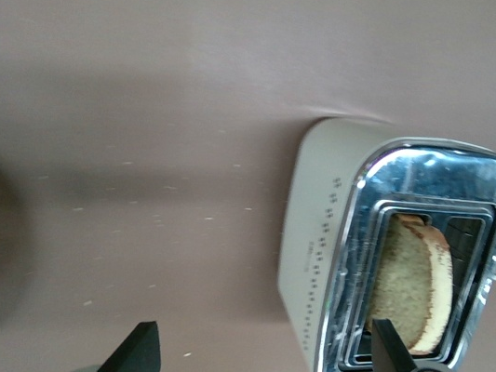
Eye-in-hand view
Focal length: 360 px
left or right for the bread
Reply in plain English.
With the gripper as reference, the bread sits to the right.
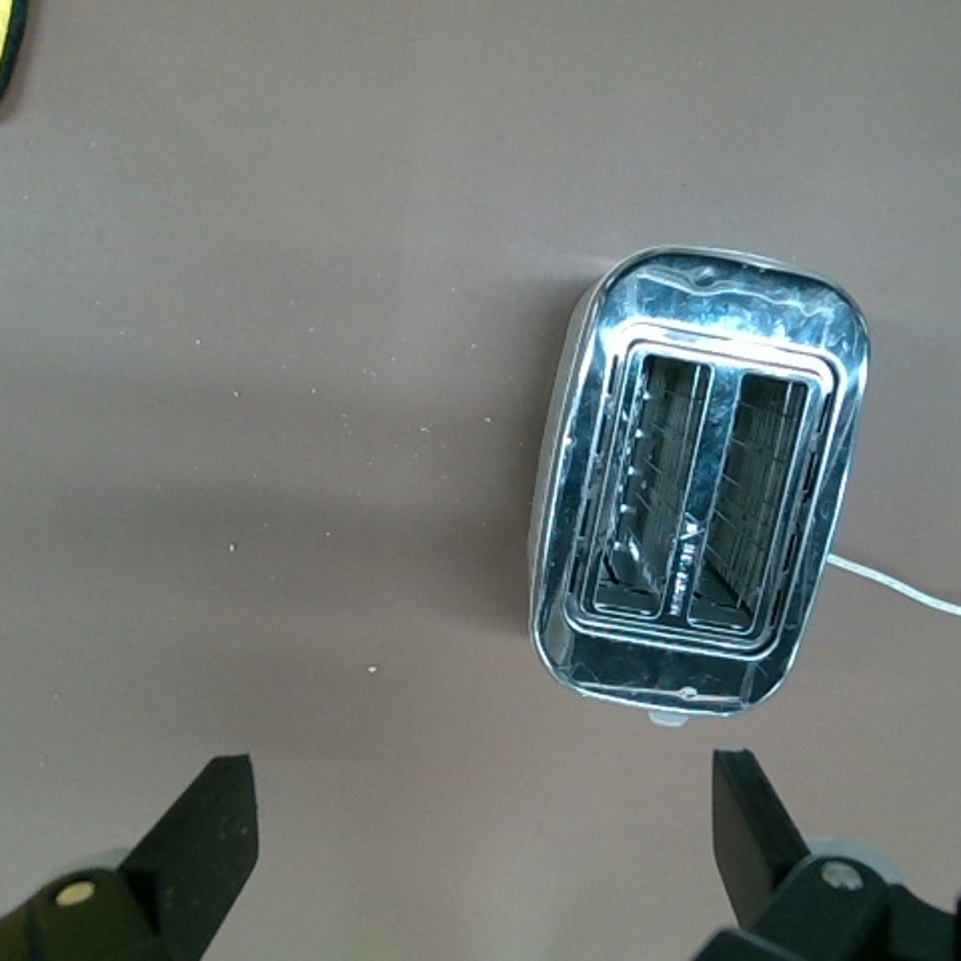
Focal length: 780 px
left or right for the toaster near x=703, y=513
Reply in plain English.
With the gripper as reference, the toaster near x=703, y=513 sits to the right.
